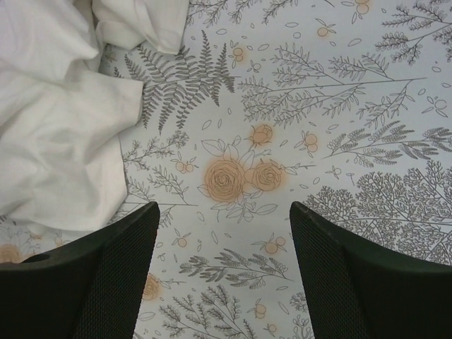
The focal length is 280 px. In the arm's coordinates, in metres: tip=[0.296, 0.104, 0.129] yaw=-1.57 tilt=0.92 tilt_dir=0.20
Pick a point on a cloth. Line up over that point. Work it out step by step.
Cloth: at (128, 24)
Going straight down, the gripper lands at: (256, 195)
Offset right in the picture: about -0.123 m
Offset up in the picture: about 0.168 m
Picture right, in the arm's axes = (cos(yaw), sin(yaw)) = (cos(-1.57), sin(-1.57)) = (0.001, -1.000)
Picture up, in the arm's axes = (-sin(yaw), cos(yaw)) = (1.000, 0.001)
Move = offset right * picture right + offset up * picture up = -0.123 * (0.001, -1.000) + 0.168 * (1.000, 0.001) = (0.168, 0.123) m
Goal = tip + move = (0.296, 0.104) + (0.168, 0.123) = (0.464, 0.227) m
Distance to move = sqrt(0.168^2 + 0.123^2) = 0.208 m
Lined up to begin with (within 0.02 m)? 0.208 >= 0.02, so no
